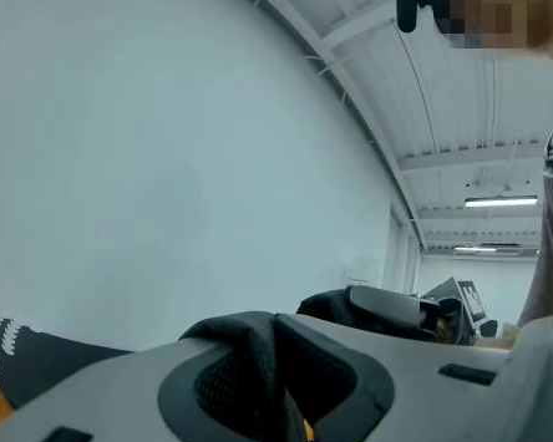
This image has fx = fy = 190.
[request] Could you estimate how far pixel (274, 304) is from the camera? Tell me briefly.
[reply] Roughly 97.4 centimetres.
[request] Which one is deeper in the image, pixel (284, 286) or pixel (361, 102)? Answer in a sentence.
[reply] I'd go with pixel (361, 102).
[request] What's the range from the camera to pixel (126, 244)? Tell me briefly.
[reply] About 53.1 centimetres from the camera.
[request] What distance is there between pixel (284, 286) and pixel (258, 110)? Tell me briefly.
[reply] 99.7 centimetres or so.
